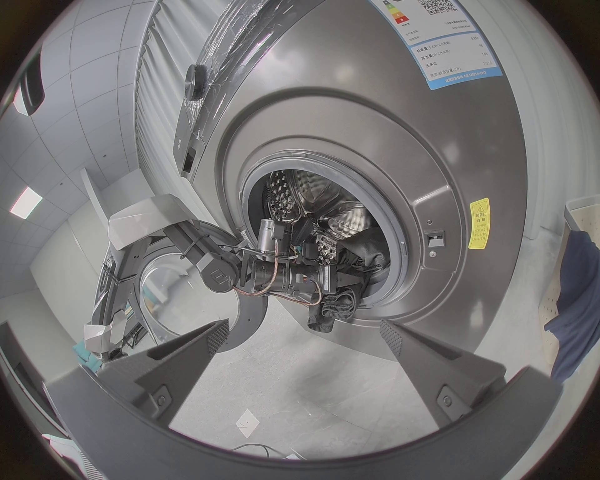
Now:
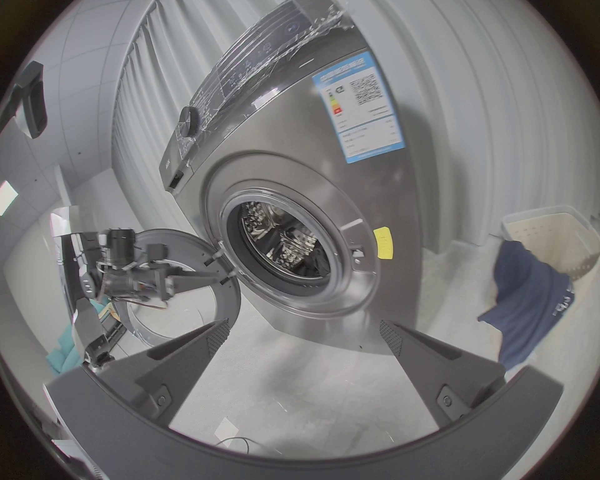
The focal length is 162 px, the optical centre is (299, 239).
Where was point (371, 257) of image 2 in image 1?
[456, 248]
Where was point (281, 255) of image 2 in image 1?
[314, 247]
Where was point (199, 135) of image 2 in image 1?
[206, 94]
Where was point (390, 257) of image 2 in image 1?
[483, 246]
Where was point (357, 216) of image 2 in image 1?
[443, 182]
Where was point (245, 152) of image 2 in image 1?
[266, 98]
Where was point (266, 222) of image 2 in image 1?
[296, 210]
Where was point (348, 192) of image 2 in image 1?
[433, 139]
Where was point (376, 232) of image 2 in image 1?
[473, 206]
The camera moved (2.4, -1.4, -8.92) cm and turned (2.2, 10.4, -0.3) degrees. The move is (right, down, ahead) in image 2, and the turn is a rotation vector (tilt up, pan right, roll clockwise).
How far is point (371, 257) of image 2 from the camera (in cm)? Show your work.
Match in image 1: (456, 248)
Lens distortion: too large to triangulate
Depth ~ 24.8 cm
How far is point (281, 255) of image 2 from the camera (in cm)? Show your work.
Match in image 1: (314, 247)
Lens distortion: small
With the camera's turn undone = (314, 247) rotated by (-2.2, -10.4, 0.3) degrees = (284, 253)
Parallax in x = 284 - 281 = 3 px, too small to triangulate
Depth ~ 70.8 cm
